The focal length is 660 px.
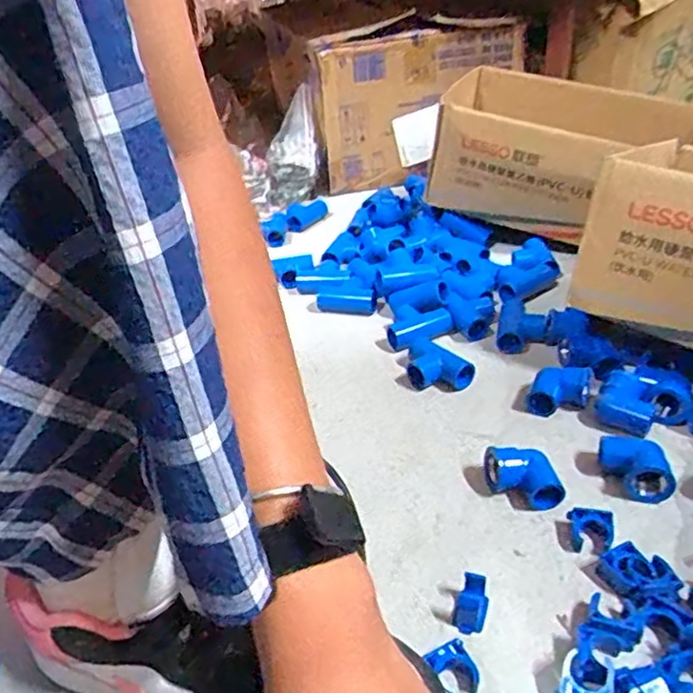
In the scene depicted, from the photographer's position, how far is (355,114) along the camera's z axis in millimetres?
1004

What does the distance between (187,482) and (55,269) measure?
74mm

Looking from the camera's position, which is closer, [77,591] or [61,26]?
[61,26]

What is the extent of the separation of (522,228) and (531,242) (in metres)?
0.02

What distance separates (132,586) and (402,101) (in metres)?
0.86

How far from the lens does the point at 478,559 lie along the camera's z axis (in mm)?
441

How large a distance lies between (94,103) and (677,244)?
46.3cm

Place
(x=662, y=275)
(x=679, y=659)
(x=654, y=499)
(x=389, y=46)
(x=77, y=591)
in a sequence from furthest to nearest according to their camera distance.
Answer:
(x=389, y=46) → (x=662, y=275) → (x=654, y=499) → (x=679, y=659) → (x=77, y=591)

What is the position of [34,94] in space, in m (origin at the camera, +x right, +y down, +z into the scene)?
(-0.077, -0.062, 0.163)

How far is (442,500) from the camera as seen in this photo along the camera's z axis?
487 millimetres

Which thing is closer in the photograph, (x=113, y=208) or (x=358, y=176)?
(x=113, y=208)

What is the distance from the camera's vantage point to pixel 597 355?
0.59 m

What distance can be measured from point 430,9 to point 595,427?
0.71 metres

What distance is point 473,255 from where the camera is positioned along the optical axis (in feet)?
2.53

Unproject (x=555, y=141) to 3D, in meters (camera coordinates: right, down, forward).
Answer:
(0.226, -0.222, 0.729)

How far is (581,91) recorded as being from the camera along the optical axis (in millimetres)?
829

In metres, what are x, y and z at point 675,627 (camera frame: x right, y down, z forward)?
(0.187, 0.160, 0.378)

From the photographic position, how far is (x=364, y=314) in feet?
2.37

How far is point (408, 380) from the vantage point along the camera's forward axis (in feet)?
2.01

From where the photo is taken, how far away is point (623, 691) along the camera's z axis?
34.4 centimetres

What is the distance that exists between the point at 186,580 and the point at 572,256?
0.63 m

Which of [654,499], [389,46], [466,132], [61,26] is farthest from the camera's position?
[389,46]

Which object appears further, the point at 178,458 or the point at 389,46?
the point at 389,46
